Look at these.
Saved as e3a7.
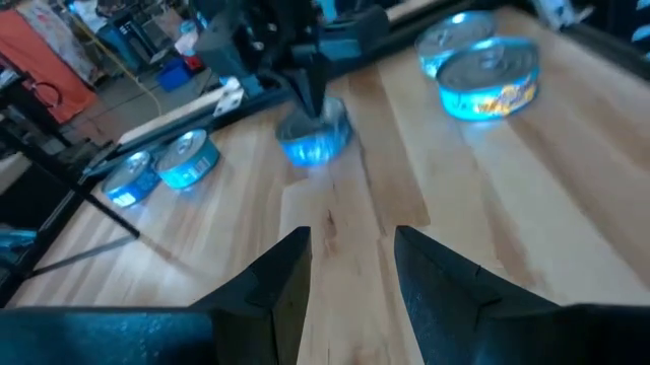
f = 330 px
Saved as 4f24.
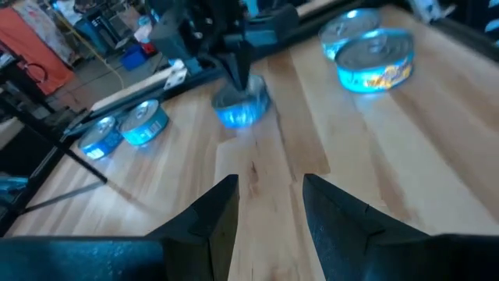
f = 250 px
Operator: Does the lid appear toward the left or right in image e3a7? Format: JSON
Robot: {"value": "right"}
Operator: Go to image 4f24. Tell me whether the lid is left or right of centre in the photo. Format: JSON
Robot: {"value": "right"}
